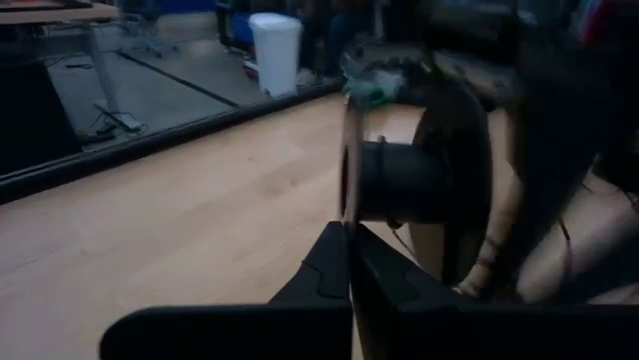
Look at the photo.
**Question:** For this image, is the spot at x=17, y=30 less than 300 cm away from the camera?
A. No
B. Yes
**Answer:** B

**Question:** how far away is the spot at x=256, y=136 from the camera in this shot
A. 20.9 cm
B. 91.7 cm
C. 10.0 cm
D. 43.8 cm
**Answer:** D

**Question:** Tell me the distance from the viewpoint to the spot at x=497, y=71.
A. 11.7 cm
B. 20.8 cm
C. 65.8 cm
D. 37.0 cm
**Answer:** A

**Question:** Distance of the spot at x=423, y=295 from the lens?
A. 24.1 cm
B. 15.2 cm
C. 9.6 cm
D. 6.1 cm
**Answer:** D

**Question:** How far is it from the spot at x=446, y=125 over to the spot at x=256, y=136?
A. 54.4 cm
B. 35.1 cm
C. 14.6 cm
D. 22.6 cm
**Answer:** B

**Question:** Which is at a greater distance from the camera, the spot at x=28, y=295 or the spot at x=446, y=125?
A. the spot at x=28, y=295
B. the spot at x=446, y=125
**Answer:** A

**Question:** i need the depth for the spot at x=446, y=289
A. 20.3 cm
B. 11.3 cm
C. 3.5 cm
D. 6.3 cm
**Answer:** D

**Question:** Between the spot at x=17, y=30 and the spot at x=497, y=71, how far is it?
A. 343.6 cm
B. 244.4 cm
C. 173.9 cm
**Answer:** B

